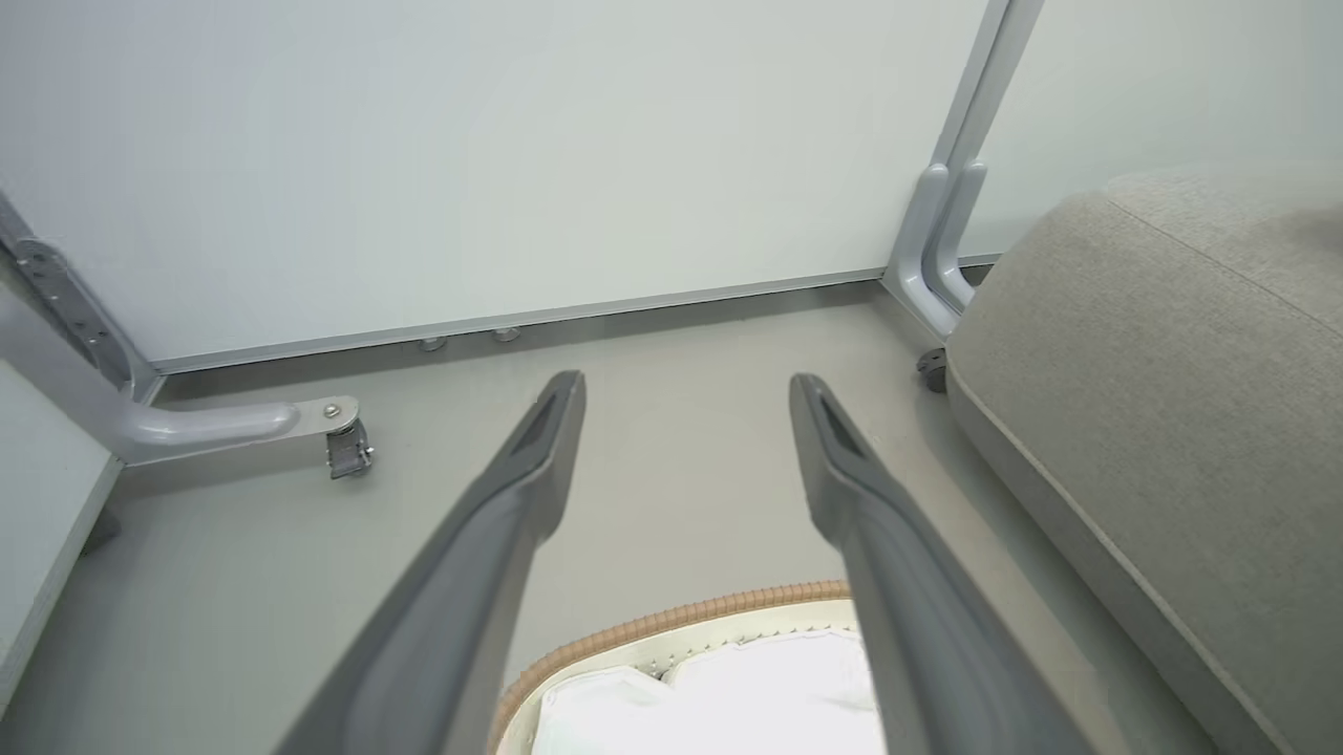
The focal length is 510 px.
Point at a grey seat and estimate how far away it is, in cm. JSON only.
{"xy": [1145, 349], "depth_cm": 36.6}
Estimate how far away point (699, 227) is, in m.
0.629
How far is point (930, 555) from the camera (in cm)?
6.7
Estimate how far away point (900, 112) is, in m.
0.603
